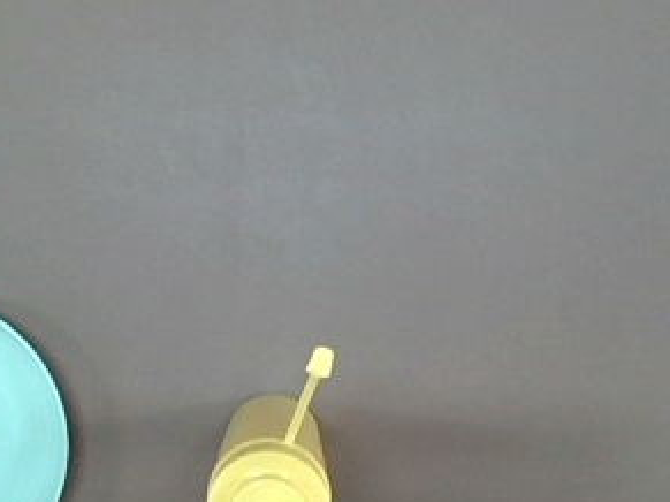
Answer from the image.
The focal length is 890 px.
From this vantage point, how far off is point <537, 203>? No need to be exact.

60cm or so.

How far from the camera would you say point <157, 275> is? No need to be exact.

Depth: 59cm.

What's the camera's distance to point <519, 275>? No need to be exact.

Roughly 60cm from the viewpoint.

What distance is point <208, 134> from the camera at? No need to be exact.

Approximately 59cm.

